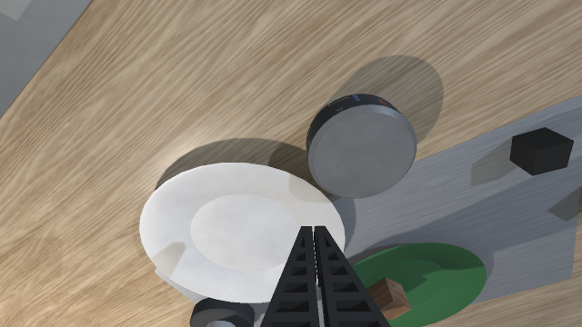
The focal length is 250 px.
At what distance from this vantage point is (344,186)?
21.1 centimetres

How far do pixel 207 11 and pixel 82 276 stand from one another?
359mm

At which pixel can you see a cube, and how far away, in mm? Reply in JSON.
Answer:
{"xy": [540, 151], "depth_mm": 205}

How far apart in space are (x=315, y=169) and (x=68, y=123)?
21.1 centimetres

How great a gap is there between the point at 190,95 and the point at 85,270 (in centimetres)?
28.2

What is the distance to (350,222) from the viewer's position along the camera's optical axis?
0.280 metres

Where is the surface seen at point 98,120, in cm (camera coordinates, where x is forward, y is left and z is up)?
(21.4, 16.2, 3.6)

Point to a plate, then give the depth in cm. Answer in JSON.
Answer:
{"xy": [232, 228], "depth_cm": 27.7}

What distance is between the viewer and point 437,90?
205mm

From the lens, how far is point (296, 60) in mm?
191

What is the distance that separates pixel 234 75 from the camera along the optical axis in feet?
0.644

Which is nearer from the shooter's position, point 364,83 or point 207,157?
point 364,83

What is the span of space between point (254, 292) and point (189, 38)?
293mm

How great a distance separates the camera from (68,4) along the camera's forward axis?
919 mm

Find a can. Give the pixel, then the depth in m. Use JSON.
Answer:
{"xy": [359, 146], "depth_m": 0.191}

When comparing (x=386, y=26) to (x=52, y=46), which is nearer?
(x=386, y=26)

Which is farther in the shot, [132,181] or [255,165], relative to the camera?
[132,181]

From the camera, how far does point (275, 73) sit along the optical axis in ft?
0.642

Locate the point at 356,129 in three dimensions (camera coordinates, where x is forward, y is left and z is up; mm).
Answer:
(184, -48, 25)

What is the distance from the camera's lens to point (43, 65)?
190 millimetres
